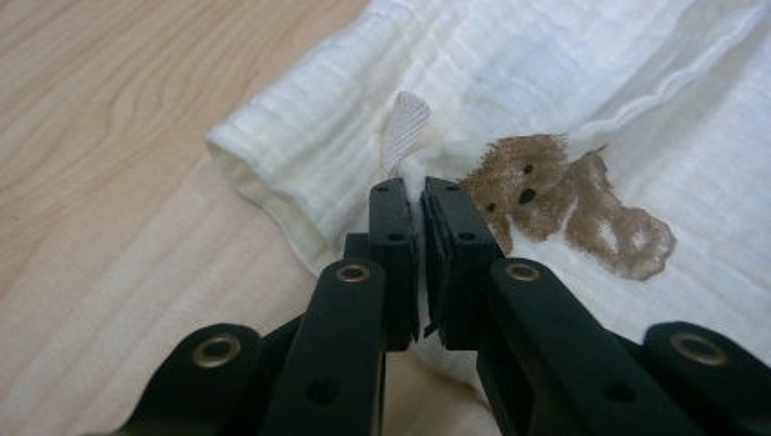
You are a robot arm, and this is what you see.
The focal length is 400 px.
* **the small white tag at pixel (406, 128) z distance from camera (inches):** 4.6
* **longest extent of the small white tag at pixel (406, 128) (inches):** 0.9
